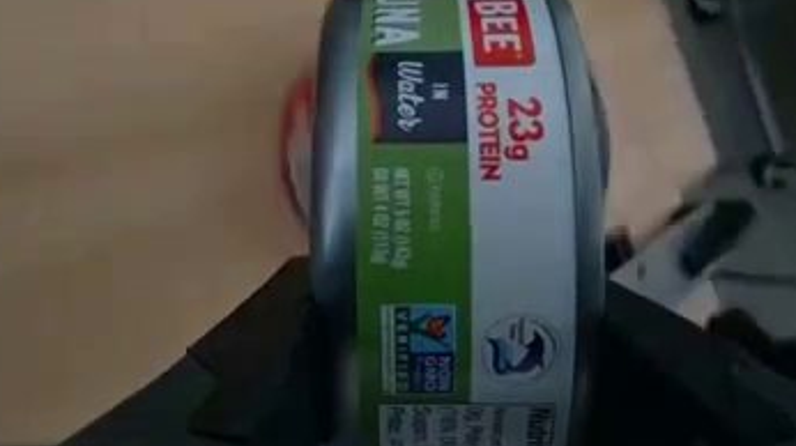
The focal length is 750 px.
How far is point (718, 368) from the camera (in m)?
0.072
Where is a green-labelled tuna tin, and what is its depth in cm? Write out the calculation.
Pixel: (454, 198)
Endpoints: (311, 235), (600, 240)
Size in pixels = √((600 − 311)² + (240 − 235)²) = 289 px
Physical size ≈ 3.4 cm
Depth = focal length × physical size ÷ size in pixels = 750 × 3.4 ÷ 289 = 8.8 cm
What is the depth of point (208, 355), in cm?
7.4
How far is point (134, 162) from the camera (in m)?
0.202
